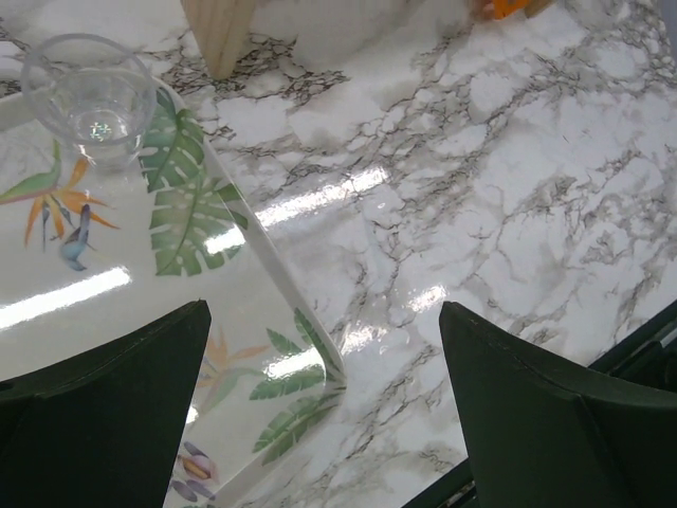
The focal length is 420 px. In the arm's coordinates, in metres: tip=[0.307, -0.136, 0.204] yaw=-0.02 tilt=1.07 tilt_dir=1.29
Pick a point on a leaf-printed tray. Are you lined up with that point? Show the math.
Leaf-printed tray: at (104, 251)
Spot straight below the gripper: (234, 314)
Offset right in the picture ≈ -0.089 m
Offset up in the picture ≈ 0.042 m
Picture right, in the arm's axes = (cos(yaw), sin(yaw)) = (cos(-0.02), sin(-0.02)) = (1.000, -0.020)
Picture up, in the arm's axes = (-sin(yaw), cos(yaw)) = (0.020, 1.000)
Move = offset right · picture right + offset up · picture up = -0.089 · (1.000, -0.020) + 0.042 · (0.020, 1.000) = (-0.088, 0.044) m
New position = tip + move = (0.307, -0.136) + (-0.088, 0.044) = (0.219, -0.092) m
Distance to move = √((-0.088)² + 0.044²) = 0.098 m
Lined up (within 0.02 m)? 0.098 ≥ 0.02, so no
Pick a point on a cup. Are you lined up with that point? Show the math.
Cup: at (88, 89)
Spot straight below the gripper: (234, 314)
Offset right in the picture ≈ -0.105 m
Offset up in the picture ≈ 0.154 m
Picture right, in the arm's axes = (cos(yaw), sin(yaw)) = (cos(-0.02), sin(-0.02)) = (1.000, -0.020)
Picture up, in the arm's axes = (-sin(yaw), cos(yaw)) = (0.020, 1.000)
Move = offset right · picture right + offset up · picture up = -0.105 · (1.000, -0.020) + 0.154 · (0.020, 1.000) = (-0.102, 0.156) m
New position = tip + move = (0.307, -0.136) + (-0.102, 0.156) = (0.205, 0.020) m
Distance to move = √((-0.102)² + 0.156²) = 0.186 m
Lined up (within 0.02 m)? 0.186 ≥ 0.02, so no
